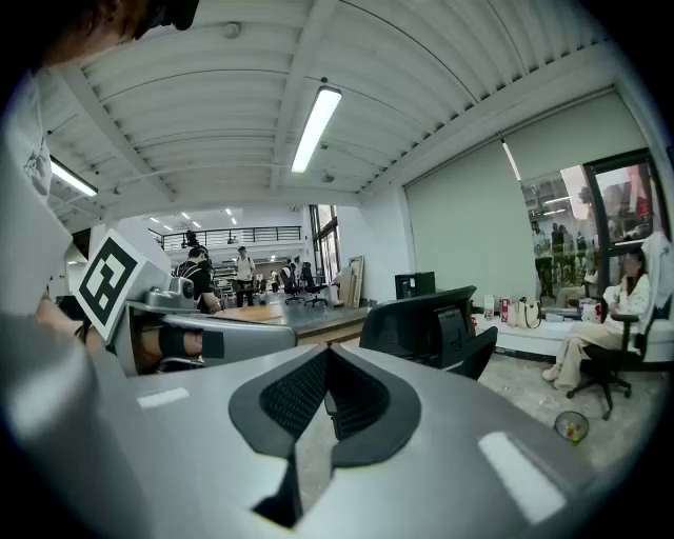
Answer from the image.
Query: Find the distance between the spot at pixel (x=457, y=218) and the camera. Give it in feet. Roughly is fine. Format: JSON
Result: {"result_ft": 6}
Query: How far are the spot at pixel (x=448, y=348) and the spot at pixel (x=458, y=177) from each other? Give it in feet. Roughly is fine. Format: JSON
Result: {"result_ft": 8}
Query: Please report how much more distance separates the camera from the spot at pixel (x=458, y=177) than from the spot at pixel (x=448, y=348). Give it in feet. Roughly is fine. Format: JSON
Result: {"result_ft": 5}
Query: What's the spatial distance between the spot at pixel (x=316, y=123) and the spot at pixel (x=473, y=192)? Give it in feet. Roughly is fine. Format: JSON
Result: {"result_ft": 7}
Query: What's the as-the-crow-flies distance from the spot at pixel (x=389, y=315) to the spot at pixel (x=348, y=203)? Give it in feet. Roughly is fine. Format: JSON
Result: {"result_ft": 11}
Query: closer one? the spot at pixel (x=348, y=203) / the spot at pixel (x=316, y=123)
Format: JSON
Result: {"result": "spot at pixel (x=316, y=123)"}
